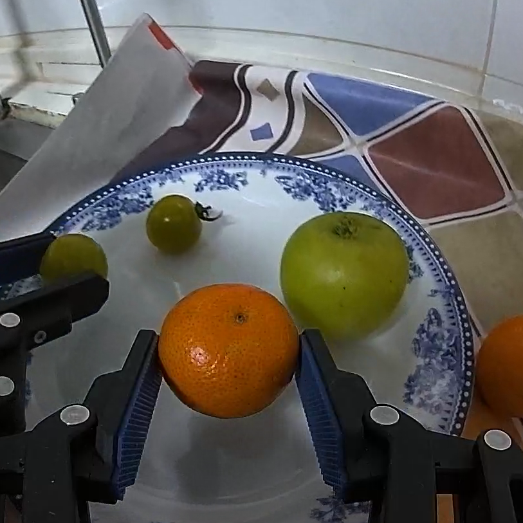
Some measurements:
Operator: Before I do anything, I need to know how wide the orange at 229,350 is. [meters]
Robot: 0.039 meters.
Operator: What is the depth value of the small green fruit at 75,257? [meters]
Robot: 0.156 meters.
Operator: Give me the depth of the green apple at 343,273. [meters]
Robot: 0.131 meters.
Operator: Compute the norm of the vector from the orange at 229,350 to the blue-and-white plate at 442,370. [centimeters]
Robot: 9.0 centimeters.
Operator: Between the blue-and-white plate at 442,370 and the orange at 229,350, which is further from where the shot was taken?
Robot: The blue-and-white plate.
